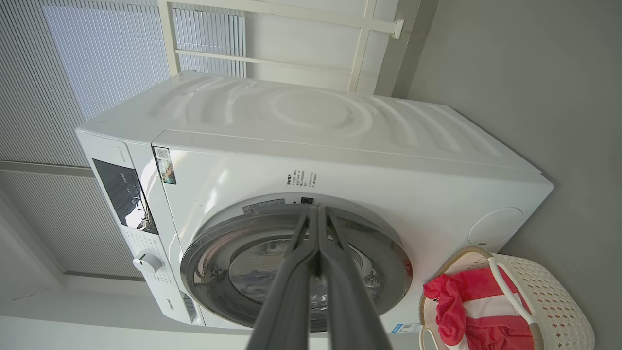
What's the depth of the point at (356, 21) in this frame? (in m) A rough figure will do. Digits only. 1.1
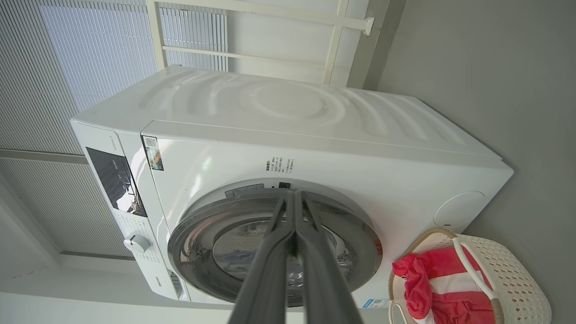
What's the depth of the point at (76, 18) in this frame? (in m) A rough figure will do. Digits only. 1.1
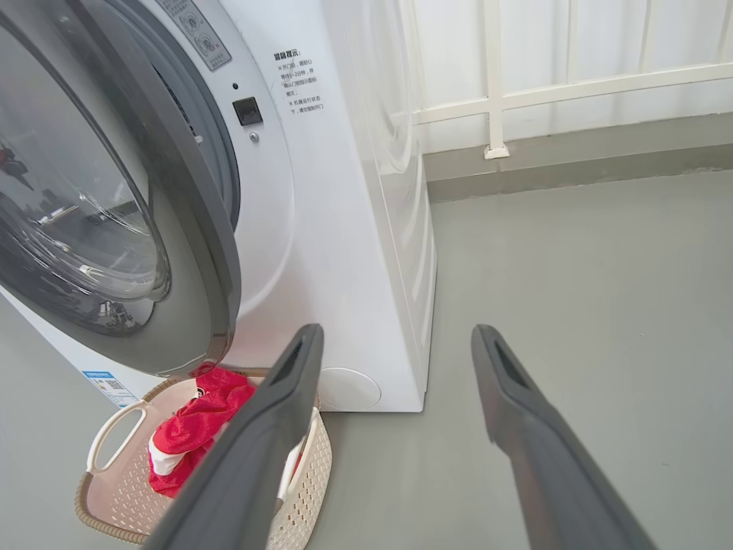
What's the depth of the point at (460, 247) in this frame? (in m) A rough figure will do. Digits only. 1.0
